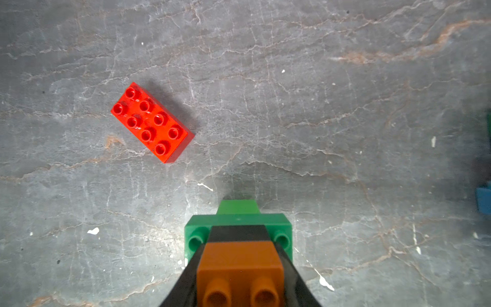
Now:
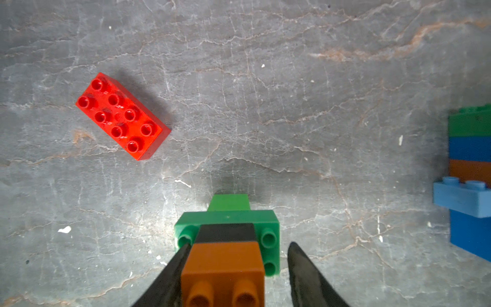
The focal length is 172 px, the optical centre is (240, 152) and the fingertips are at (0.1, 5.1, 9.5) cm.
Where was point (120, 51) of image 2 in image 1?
[150, 64]
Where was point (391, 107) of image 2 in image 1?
[420, 108]
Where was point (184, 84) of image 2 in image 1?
[207, 91]
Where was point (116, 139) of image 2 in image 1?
[145, 142]
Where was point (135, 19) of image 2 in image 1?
[165, 35]
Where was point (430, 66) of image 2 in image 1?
[461, 64]
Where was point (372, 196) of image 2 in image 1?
[405, 202]
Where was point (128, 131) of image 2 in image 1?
[156, 135]
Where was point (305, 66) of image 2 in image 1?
[325, 70]
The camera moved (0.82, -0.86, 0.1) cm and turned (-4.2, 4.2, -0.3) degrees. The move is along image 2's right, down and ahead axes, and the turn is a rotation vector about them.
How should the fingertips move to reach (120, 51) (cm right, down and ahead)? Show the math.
In image 1: (150, 64)
Lens distortion: small
Corrected for the turn = (150, 64) rotated by (4.2, -4.2, 0.3) degrees = (129, 43)
Disparity in x = 129 - 120 = 9 px, too small to triangulate
Depth ≈ 15.2 cm
Right of the camera ≈ -10.6 cm
Down from the camera ≈ -8.4 cm
From the fingertips = (right, down, depth) - fingertips = (-10.6, -8.4, 15.2) - (0.1, 5.1, 9.5) = (-10.7, -13.5, 5.7) cm
Between the fingers? no
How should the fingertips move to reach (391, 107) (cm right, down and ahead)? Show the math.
In image 1: (420, 108)
Lens distortion: small
Corrected for the turn = (420, 108) rotated by (4.2, -4.2, 0.3) degrees = (399, 99)
Disparity in x = 399 - 391 = 8 px, too small to triangulate
Depth ≈ 16.0 cm
Right of the camera ≈ 14.1 cm
Down from the camera ≈ -3.9 cm
From the fingertips = (right, down, depth) - fingertips = (14.1, -3.9, 16.0) - (0.1, 5.1, 9.5) = (14.0, -9.0, 6.5) cm
Between the fingers? no
